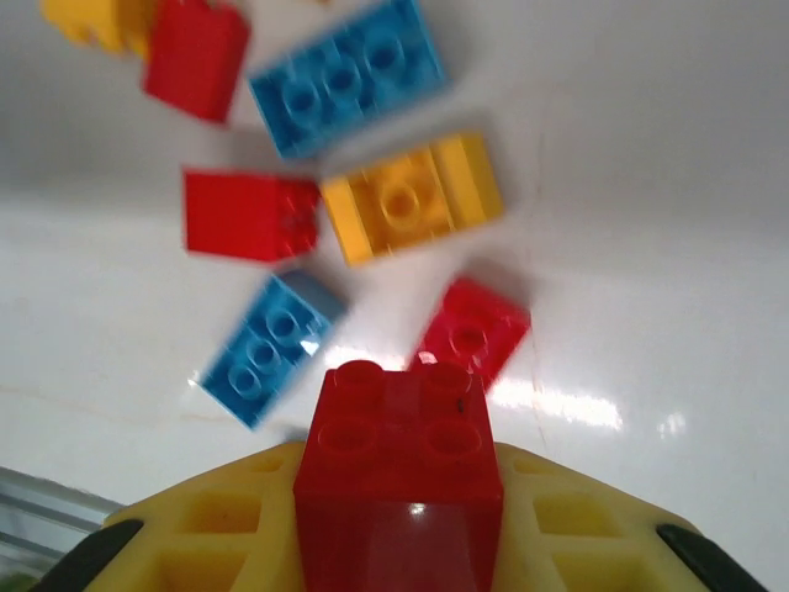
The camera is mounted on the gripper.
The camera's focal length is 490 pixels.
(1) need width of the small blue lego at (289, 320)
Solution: 2.9 cm
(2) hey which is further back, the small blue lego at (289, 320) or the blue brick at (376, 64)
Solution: the small blue lego
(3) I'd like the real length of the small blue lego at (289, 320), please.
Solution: 6.6 cm
